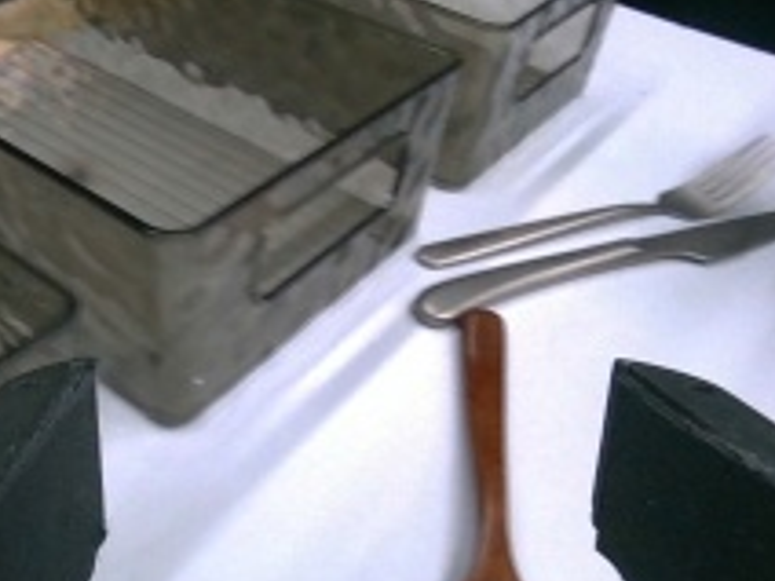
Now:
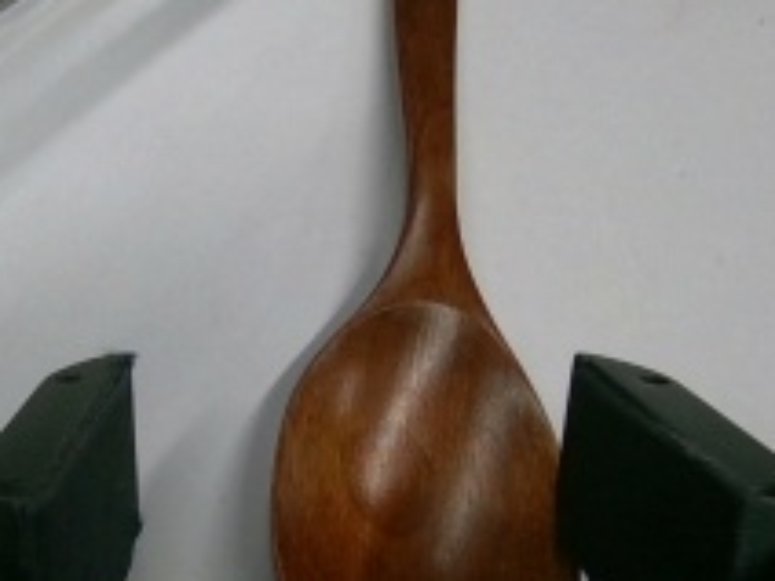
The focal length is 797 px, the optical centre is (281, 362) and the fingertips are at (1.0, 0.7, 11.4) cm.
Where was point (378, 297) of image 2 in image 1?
out of view
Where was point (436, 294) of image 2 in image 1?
out of view
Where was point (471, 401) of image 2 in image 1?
out of view
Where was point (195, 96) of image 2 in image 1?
[346, 450]
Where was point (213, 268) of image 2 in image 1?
[363, 565]
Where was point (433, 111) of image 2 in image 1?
[491, 466]
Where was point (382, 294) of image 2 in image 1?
out of view
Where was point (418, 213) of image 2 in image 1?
[484, 535]
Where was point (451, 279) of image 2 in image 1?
[506, 578]
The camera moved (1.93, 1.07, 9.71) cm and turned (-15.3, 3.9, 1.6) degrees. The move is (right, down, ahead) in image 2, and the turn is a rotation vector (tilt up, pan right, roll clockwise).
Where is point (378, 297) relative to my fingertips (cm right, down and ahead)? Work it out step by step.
Same point in image 1: out of view, so can't triangulate
Estimated depth ~ 11.6 cm
Right of the camera = (x - centre x) * depth / focal length = (378 - 281) * 11.6 / 797 = 1.4 cm
Down from the camera = (y - centre y) * depth / focal length = (297 - 362) * 11.6 / 797 = -0.9 cm
Offset = (right, down, depth) - fingertips = (1.4, -0.9, 11.6) - (1.0, 0.7, 11.4) = (0.4, -1.6, 0.2) cm
Between the fingers? maybe
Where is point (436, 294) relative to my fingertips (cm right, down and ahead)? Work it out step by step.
Same point in image 1: out of view, so can't triangulate
Estimated depth ~ 11.3 cm
Right of the camera = (x - centre x) * depth / focal length = (436 - 281) * 11.3 / 797 = 2.2 cm
Down from the camera = (y - centre y) * depth / focal length = (294 - 362) * 11.3 / 797 = -1.0 cm
Offset = (right, down, depth) - fingertips = (2.2, -1.0, 11.3) - (1.0, 0.7, 11.4) = (1.2, -1.7, -0.1) cm
Between the fingers? maybe
